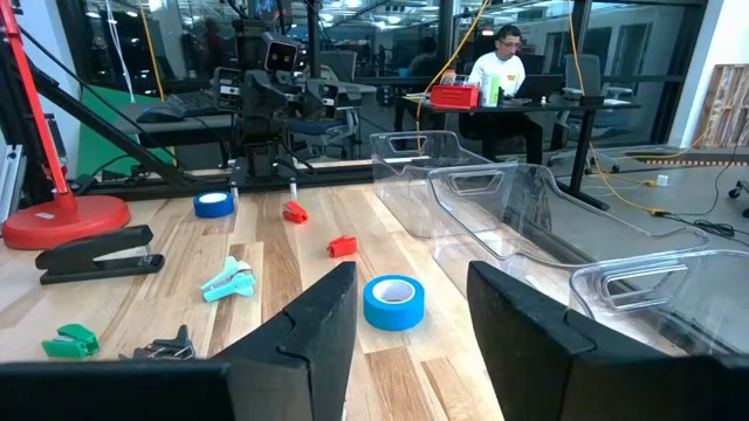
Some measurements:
<question>Under 20 cm from my fingertips to the blue tape roll seen at <393, 291>?</question>
<answer>no</answer>
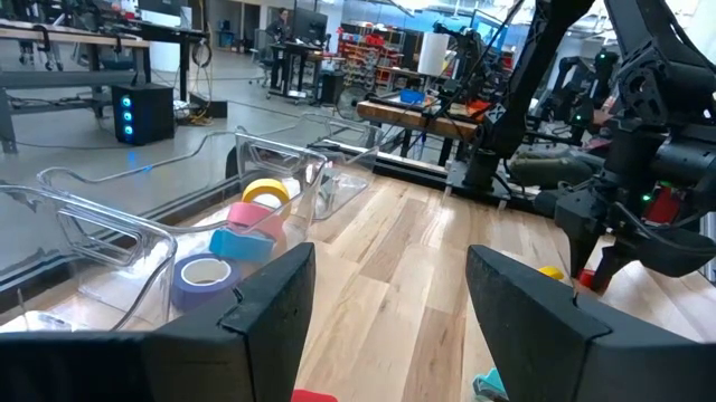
<question>Under 38 cm from my fingertips to the blue tape roll seen at <205, 275>?</question>
<answer>yes</answer>
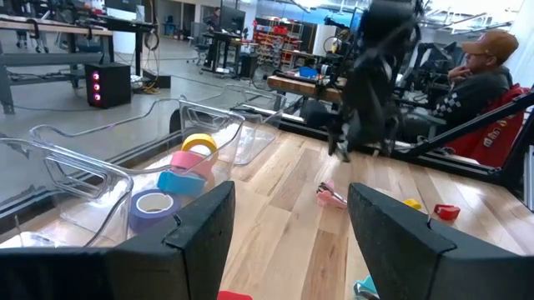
<question>Under 40 cm from my fingertips to the blue tape roll seen at <154, 204>?</question>
<answer>yes</answer>
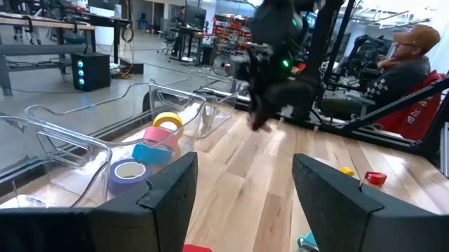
<question>Under 17 cm from my fingertips to the blue tape roll seen at <155, 155>?</question>
<answer>no</answer>
